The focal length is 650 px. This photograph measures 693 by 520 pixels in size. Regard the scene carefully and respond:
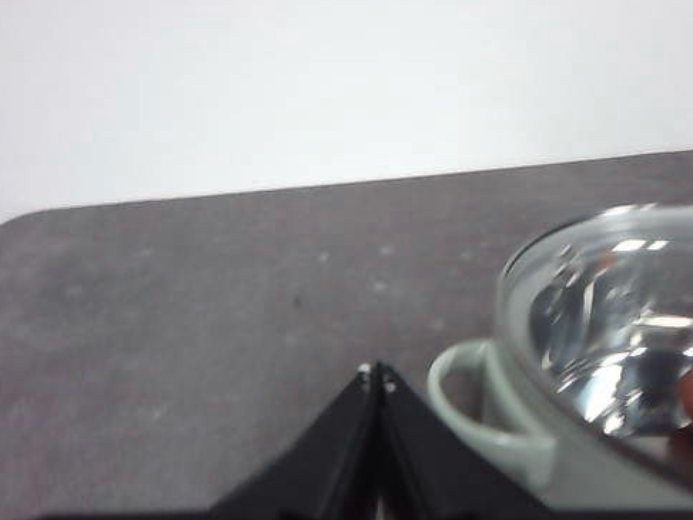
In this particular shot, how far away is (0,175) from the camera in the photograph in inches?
29.71

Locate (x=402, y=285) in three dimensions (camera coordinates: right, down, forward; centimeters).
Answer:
(5.1, 2.3, 58.0)

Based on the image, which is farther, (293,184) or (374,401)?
(293,184)

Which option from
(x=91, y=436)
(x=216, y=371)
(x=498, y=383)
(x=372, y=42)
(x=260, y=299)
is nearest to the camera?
(x=498, y=383)

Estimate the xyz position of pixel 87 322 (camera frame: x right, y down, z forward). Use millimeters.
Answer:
(-218, 53, 562)

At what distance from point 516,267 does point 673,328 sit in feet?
0.433

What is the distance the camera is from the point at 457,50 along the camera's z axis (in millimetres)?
751

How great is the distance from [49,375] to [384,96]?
47.1cm

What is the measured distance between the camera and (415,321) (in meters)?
0.532

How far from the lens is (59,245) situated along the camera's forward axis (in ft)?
2.284

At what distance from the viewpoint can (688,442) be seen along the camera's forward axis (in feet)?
1.167

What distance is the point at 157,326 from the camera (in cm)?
55.1

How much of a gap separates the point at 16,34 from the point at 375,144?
40.1 centimetres

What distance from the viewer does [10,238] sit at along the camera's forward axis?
723mm

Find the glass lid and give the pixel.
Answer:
[623, 328]

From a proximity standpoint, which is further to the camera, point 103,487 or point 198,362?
point 198,362

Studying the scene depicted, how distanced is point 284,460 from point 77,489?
0.362 m

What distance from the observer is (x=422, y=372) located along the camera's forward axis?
0.476 metres
